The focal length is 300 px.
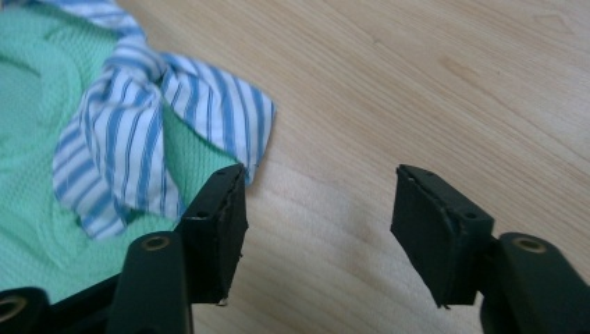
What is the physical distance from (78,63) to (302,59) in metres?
0.11

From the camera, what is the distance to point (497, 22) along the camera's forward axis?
16.4 cm

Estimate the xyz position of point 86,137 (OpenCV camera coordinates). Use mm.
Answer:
(-84, -12, 122)

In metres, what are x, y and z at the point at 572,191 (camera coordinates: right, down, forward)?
(0.126, 0.011, 0.136)

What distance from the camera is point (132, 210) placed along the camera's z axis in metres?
0.12

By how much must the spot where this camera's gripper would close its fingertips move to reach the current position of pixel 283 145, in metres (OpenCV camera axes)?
(-0.014, -0.017, 0.031)

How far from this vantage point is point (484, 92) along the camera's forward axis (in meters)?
0.15

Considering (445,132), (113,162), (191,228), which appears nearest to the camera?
(191,228)

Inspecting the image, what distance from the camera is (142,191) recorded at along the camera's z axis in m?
0.12

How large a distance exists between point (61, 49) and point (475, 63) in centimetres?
20.5

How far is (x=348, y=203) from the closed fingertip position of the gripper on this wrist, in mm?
29

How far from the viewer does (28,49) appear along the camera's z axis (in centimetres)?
14.3

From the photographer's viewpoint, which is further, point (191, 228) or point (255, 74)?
point (255, 74)

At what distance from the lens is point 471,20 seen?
0.17 metres

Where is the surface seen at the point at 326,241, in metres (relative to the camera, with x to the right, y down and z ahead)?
(0.014, 0.032, 0.130)

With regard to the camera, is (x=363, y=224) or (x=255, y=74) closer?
(x=363, y=224)

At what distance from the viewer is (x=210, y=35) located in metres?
0.16

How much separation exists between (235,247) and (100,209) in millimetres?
73

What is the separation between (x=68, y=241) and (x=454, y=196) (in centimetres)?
14.8

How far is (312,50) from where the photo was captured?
159 millimetres

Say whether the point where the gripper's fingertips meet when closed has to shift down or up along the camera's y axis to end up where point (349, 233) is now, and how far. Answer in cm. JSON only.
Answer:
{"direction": "down", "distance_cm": 2.2}

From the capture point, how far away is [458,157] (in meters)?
0.14

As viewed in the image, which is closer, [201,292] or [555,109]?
[201,292]

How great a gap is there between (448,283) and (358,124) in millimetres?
91

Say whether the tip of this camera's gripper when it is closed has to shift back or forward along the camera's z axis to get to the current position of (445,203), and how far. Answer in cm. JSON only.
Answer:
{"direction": "back", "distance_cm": 4.1}

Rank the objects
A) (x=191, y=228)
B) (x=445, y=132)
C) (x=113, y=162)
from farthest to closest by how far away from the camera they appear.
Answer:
(x=445, y=132), (x=113, y=162), (x=191, y=228)

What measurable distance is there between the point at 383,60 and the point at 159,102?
111mm
